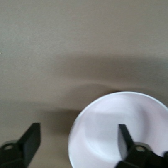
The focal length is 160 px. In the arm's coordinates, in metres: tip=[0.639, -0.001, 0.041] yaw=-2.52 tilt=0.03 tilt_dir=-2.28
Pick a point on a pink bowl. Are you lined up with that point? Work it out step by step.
Pink bowl: at (142, 119)
Spot straight below the gripper: (79, 124)
Gap right in the image ~ 0.081 m
Gap up in the image ~ 0.000 m
Image right, in the arm's axes = (cos(yaw), sin(yaw)) = (cos(-2.52), sin(-2.52)) = (-0.813, -0.582)
Image up, in the arm's axes = (-sin(yaw), cos(yaw)) = (0.582, -0.813)
Move = gap right * image right + gap up * image up = 0.081 * (-0.813, -0.582) + 0.000 * (0.582, -0.813) = (-0.066, -0.047) m
Goal = tip + move = (0.639, -0.001) + (-0.066, -0.047) = (0.573, -0.048) m
Distance to move = sqrt((-0.066)**2 + (-0.047)**2) = 0.081 m
Lined up (within 0.02 m)? 0.081 >= 0.02, so no
